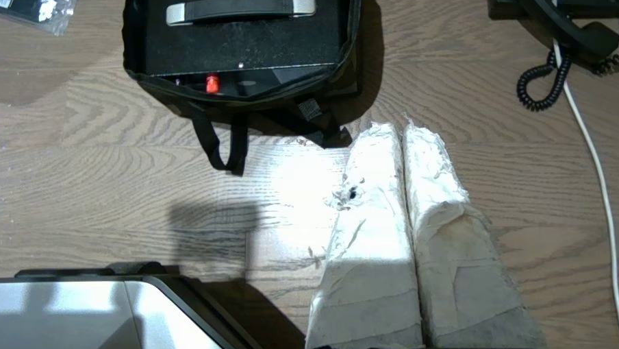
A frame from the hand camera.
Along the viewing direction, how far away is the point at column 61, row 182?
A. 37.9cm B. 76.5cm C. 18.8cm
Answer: B
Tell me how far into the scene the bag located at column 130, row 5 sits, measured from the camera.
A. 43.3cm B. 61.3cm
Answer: B
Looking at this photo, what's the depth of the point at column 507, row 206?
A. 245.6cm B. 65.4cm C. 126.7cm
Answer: B
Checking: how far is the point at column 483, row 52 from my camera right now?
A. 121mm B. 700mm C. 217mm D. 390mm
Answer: B
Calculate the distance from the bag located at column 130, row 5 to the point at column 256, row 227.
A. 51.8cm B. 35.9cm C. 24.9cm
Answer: B
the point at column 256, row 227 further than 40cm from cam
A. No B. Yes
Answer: B
